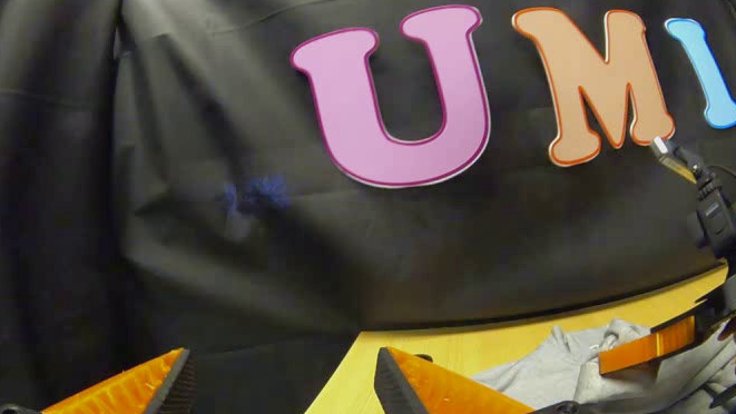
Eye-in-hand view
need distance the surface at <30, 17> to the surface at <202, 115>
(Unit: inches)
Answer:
16.0 inches
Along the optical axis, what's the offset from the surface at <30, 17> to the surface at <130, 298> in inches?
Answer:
10.4 inches
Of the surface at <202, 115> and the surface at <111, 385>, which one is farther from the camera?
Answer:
The surface at <202, 115>
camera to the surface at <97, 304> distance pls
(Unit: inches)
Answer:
18.3 inches
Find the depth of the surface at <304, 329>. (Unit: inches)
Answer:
26.1 inches
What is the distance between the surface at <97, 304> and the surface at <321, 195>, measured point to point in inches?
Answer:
18.2 inches
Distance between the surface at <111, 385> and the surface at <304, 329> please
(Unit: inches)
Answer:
24.2 inches
